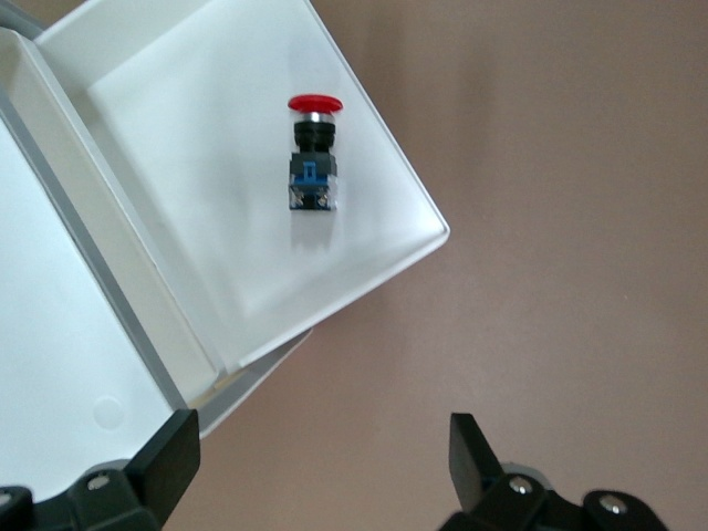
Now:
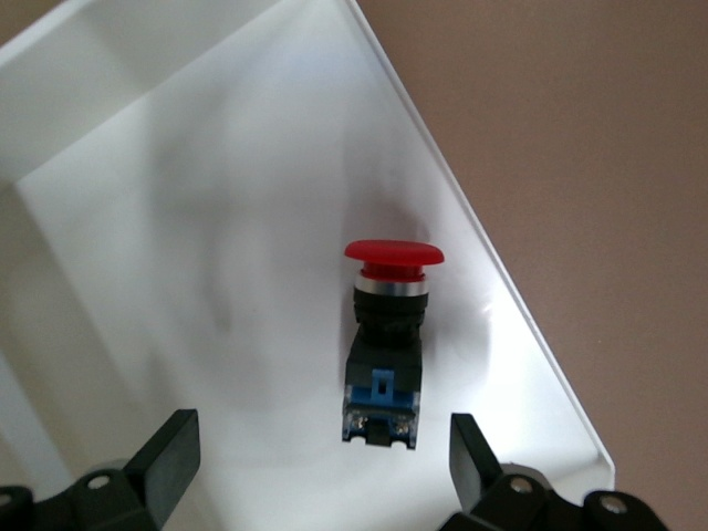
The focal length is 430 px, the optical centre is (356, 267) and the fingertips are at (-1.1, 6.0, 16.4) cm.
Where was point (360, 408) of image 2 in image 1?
[298, 187]
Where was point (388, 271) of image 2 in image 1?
[311, 109]
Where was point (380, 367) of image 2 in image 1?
[307, 160]
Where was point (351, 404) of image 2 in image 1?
[293, 185]
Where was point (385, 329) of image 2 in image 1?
[310, 140]
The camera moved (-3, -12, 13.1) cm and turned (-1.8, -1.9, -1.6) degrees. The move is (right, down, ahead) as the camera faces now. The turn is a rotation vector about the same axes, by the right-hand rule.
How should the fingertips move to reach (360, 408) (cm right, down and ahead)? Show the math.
In image 1: (298, 187)
Lens distortion: small
Without the rotation = (298, 187) rotated by (1.8, 1.9, 1.6) degrees = (315, 172)
Shift in y = 172 - 408 = -236 px
Pixels from centre = 172 - 267 = -95 px
Depth = (focal length · move down - pixels from centre · move ahead) / shift = (430 · (-12) - (-95) · 13.1) / (-236) = (-5160 - (-1244.5)) / (-236) = -3915.5 / (-236) = 16.6 cm
Right of the camera = (x - centre x) · depth / focal length = (360 - 356) · 16.6 / 430 = 0.2 cm
Down from the camera = (y - centre y) · depth / focal length = (408 - 267) · 16.6 / 430 = 5.4 cm
From the fingertips = (right, down, depth) - fingertips = (0.2, 5.4, 16.6) - (-1.1, 6.0, 16.4) = (1.3, -0.6, 0.2) cm
Is that point where the fingertips would close? yes
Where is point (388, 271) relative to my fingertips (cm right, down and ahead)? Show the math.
In image 1: (311, 109)
Lens distortion: small
Without the rotation = (311, 109) rotated by (1.8, 1.9, 1.6) degrees = (330, 93)
Shift in y = 93 - 271 = -178 px
Pixels from centre = 93 - 267 = -174 px
Depth = (focal length · move down - pixels from centre · move ahead) / shift = (430 · (-12) - (-174) · 13.1) / (-178) = (-5160 - (-2279.4)) / (-178) = -2880.6 / (-178) = 16.2 cm
Right of the camera = (x - centre x) · depth / focal length = (388 - 356) · 16.2 / 430 = 1.2 cm
Down from the camera = (y - centre y) · depth / focal length = (271 - 267) · 16.2 / 430 = 0.2 cm
From the fingertips = (right, down, depth) - fingertips = (1.2, 0.2, 16.2) - (-1.1, 6.0, 16.4) = (2.3, -5.8, -0.2) cm
Is that point where the fingertips would close? no
